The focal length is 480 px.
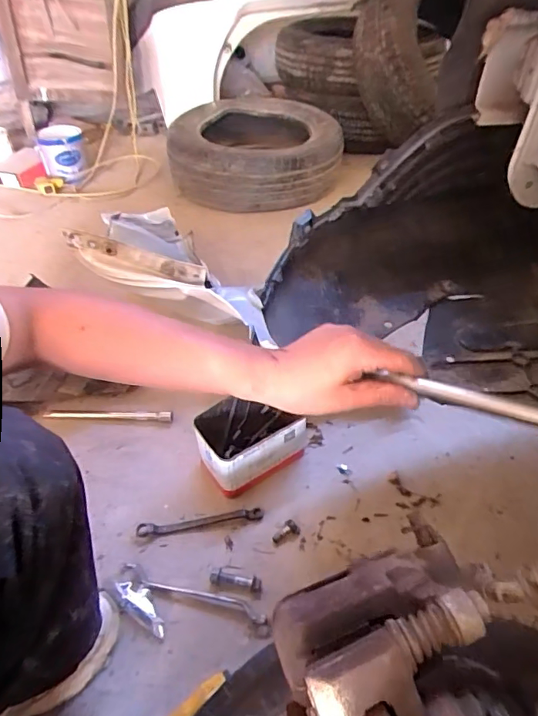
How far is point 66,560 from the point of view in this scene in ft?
1.357

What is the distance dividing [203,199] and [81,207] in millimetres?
410

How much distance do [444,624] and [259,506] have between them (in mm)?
559

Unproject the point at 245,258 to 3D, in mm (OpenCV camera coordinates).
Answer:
(-68, -289, 1402)

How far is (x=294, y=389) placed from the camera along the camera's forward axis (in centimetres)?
39.1

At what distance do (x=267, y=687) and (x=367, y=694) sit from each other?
0.265 metres

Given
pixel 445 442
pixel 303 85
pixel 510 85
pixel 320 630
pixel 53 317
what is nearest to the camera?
pixel 320 630

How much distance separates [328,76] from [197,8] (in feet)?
1.745

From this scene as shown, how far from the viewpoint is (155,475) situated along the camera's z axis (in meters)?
0.838

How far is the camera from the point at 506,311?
701mm

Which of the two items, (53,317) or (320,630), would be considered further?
(53,317)

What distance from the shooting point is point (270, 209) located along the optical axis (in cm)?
155.0

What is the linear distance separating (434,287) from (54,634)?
2.103ft

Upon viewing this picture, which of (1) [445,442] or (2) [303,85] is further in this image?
(2) [303,85]

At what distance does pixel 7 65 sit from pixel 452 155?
5.801 feet

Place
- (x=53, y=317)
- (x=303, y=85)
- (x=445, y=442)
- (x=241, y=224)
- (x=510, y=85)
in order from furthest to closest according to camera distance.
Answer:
(x=303, y=85), (x=241, y=224), (x=445, y=442), (x=510, y=85), (x=53, y=317)

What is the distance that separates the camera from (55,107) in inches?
79.43

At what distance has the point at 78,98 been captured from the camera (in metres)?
1.899

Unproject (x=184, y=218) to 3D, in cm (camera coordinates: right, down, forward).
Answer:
(-27.2, -45.2, 156.5)

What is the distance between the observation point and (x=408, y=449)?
2.859ft

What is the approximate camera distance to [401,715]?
22.7cm

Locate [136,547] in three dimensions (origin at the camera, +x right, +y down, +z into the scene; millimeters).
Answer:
(-204, 290, 742)

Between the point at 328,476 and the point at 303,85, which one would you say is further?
the point at 303,85
